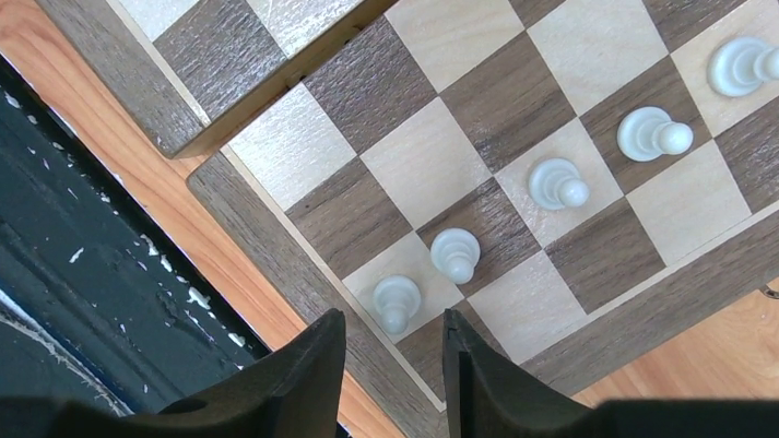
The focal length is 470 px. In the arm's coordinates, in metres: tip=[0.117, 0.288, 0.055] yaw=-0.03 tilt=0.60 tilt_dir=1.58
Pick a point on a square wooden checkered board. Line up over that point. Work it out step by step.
Square wooden checkered board: pixel (475, 87)
Going straight down, the gripper lands at: (394, 310)
Error right in the image ≈ 0.024 m
Error up in the image ≈ 0.071 m
Image right, in the arm's axes = (cos(yaw), sin(yaw)) = (cos(-0.03), sin(-0.03)) = (1.000, -0.030)
Image up, in the arm's axes = (-sin(yaw), cos(yaw)) = (0.030, 1.000)
Move = error right × image right + error up × image up = 0.024 × (1.000, -0.030) + 0.071 × (0.030, 1.000) = (0.026, 0.070) m
Target = tip + move = (0.117, 0.288) + (0.026, 0.070) = (0.143, 0.358) m
Length of the move = √(0.026² + 0.070²) = 0.075 m
Lined up to begin with (within 0.02 m)? 0.075 ≥ 0.02, so no
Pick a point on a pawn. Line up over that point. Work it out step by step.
Pawn: pixel (748, 62)
Going straight down, the gripper lands at: (394, 310)
Error right in the image ≈ 0.098 m
Error up in the image ≈ 0.077 m
Image right, in the arm's axes = (cos(yaw), sin(yaw)) = (cos(-0.03), sin(-0.03)) = (1.000, -0.030)
Image up, in the arm's axes = (-sin(yaw), cos(yaw)) = (0.030, 1.000)
Move = error right × image right + error up × image up = 0.098 × (1.000, -0.030) + 0.077 × (0.030, 1.000) = (0.100, 0.074) m
Target = tip + move = (0.117, 0.288) + (0.100, 0.074) = (0.217, 0.362) m
Length of the move = √(0.100² + 0.074²) = 0.124 m
Lined up to begin with (within 0.02 m)? 0.124 ≥ 0.02, so no
